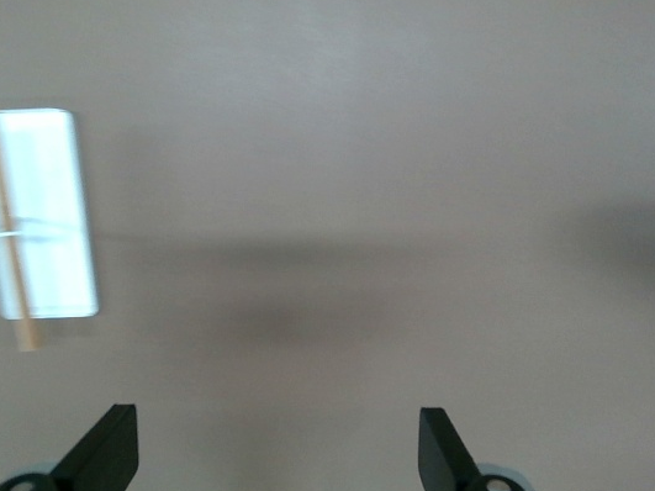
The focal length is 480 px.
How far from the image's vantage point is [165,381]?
1.941ft

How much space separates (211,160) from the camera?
1.742 feet

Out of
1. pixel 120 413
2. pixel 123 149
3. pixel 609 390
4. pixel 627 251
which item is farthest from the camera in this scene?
pixel 609 390

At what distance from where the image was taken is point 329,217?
0.553 m

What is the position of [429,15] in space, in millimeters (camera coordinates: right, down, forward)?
(109, -245, 506)

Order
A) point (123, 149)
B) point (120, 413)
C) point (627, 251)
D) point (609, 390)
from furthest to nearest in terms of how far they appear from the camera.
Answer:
1. point (609, 390)
2. point (627, 251)
3. point (123, 149)
4. point (120, 413)

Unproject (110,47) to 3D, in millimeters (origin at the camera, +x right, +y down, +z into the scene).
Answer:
(-233, -212, 498)

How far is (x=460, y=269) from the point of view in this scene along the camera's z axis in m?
0.574

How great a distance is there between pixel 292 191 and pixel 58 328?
13.05 inches

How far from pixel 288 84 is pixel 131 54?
0.171 meters

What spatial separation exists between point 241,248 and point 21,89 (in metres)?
0.296

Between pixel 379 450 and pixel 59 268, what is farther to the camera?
pixel 379 450

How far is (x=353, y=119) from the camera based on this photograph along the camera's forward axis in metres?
0.528

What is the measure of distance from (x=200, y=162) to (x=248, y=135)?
62 mm

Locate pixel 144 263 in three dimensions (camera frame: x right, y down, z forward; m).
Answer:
(-0.215, 0.021, 0.555)

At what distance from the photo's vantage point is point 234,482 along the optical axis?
2.068 ft

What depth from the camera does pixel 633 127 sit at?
0.544 meters

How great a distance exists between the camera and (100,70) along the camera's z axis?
0.503 meters

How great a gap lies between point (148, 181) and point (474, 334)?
42.8cm

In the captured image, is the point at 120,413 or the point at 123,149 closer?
the point at 120,413

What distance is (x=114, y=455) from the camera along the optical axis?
0.432 feet

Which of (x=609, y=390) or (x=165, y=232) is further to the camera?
(x=609, y=390)

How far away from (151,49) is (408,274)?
38.3 cm
